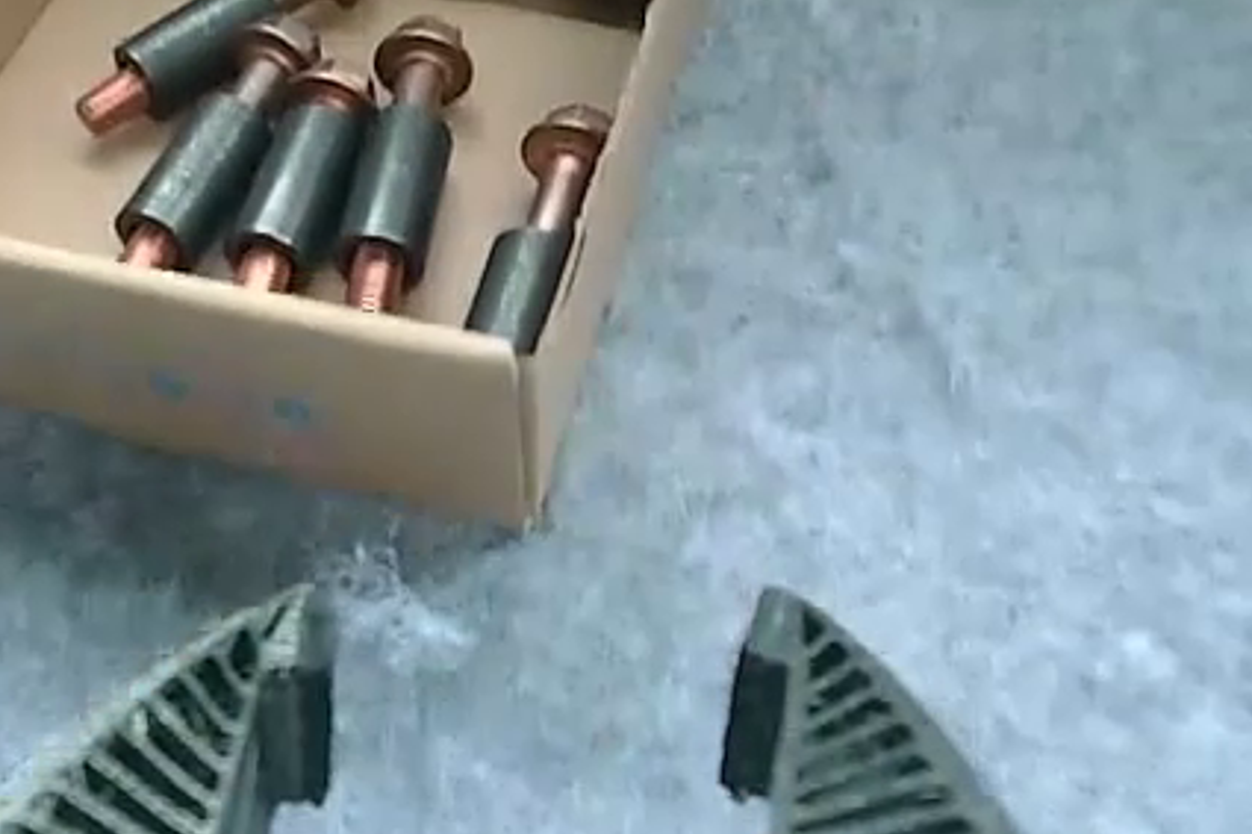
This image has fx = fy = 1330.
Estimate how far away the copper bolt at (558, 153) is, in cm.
26.2
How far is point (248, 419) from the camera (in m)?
0.23
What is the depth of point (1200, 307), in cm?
23.9
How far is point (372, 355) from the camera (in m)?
0.20
